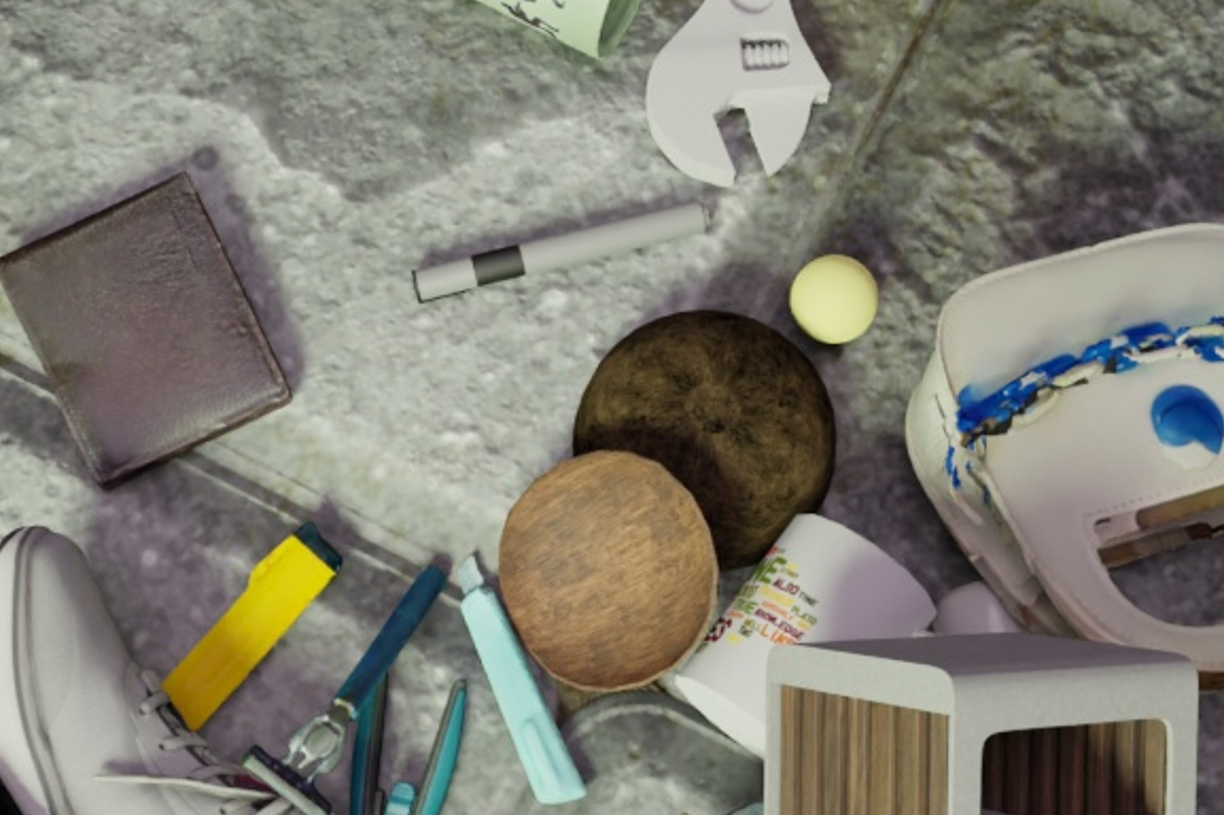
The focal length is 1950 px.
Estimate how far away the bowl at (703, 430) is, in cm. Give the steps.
Edges: (612, 347), (820, 507)
Physical span across the view ≈ 11.7 cm
Apparent span = √((820 − 612)² + (507 − 347)²) = 262 px
Depth = focal length × physical span / apparent span = 1950 × 11.7 / 262 = 87.1 cm
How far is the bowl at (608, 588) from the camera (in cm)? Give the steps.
Edges: (607, 451), (607, 694)
Physical span across the view ≈ 10.6 cm
Apparent span = 694 − 451 = 243 px
Depth = focal length × physical span / apparent span = 1950 × 10.6 / 243 = 85.1 cm
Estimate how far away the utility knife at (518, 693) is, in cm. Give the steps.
Edges: (459, 558), (568, 803)
Physical span across the view ≈ 11.8 cm
Apparent span = √((568 − 459)² + (803 − 558)²) = 268 px
Depth = focal length × physical span / apparent span = 1950 × 11.8 / 268 = 85.9 cm
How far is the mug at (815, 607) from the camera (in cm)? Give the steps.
Edges: (880, 549), (728, 738)
Physical span across the view ≈ 10.4 cm
Apparent span = √((880 − 728)² + (738 − 549)²) = 243 px
Depth = focal length × physical span / apparent span = 1950 × 10.4 / 243 = 83.5 cm
